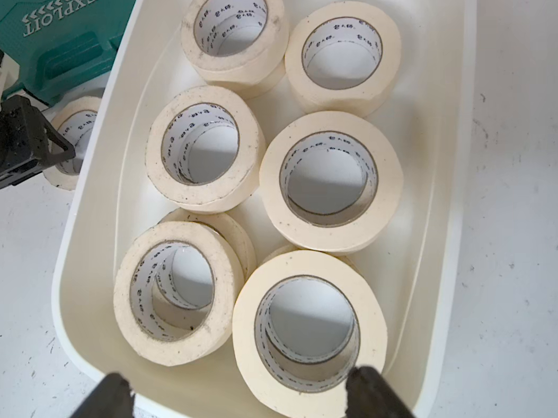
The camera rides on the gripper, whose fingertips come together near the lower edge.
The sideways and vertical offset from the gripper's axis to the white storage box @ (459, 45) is 187 mm to the right and 58 mm up.
